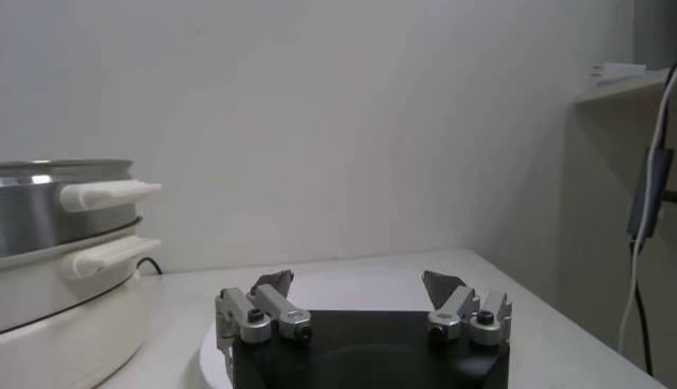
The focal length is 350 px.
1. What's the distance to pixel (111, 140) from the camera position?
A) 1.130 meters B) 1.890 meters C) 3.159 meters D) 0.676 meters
D
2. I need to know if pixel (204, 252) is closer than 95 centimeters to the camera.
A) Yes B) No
A
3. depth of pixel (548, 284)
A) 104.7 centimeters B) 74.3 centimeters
B
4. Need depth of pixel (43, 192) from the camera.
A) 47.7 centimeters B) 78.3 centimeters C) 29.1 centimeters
C
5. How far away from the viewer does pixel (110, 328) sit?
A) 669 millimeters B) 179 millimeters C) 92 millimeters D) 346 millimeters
D
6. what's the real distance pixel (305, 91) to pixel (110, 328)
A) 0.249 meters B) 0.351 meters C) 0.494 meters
C
